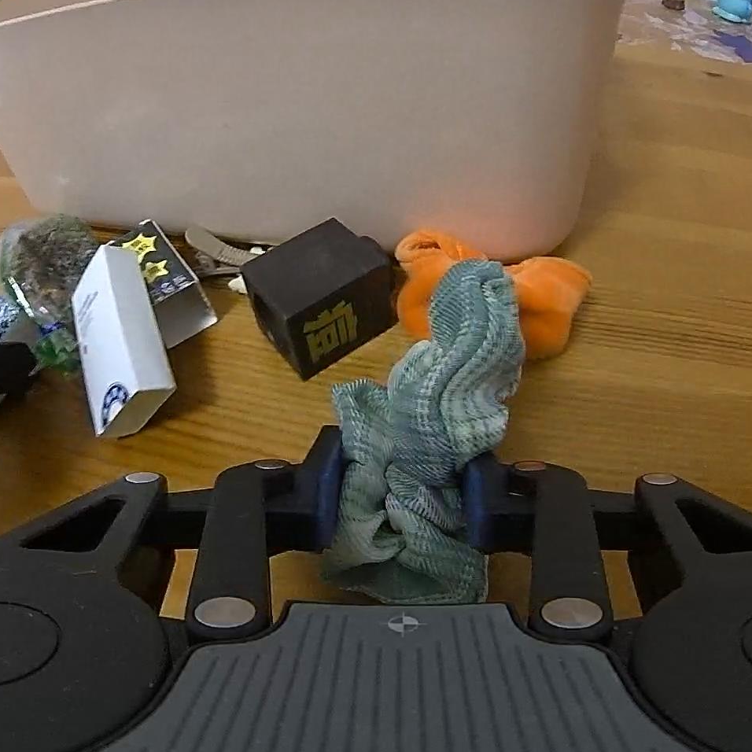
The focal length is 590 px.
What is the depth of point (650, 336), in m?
0.200
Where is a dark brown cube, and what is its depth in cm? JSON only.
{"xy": [322, 296], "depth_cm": 17.9}
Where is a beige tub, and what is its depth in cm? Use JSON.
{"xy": [289, 85], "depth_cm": 17.0}
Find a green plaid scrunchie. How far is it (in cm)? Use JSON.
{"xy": [437, 407], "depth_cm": 11.4}
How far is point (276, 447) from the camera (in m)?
0.175
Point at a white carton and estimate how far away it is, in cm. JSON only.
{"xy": [118, 344], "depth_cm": 16.4}
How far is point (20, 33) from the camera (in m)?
0.165
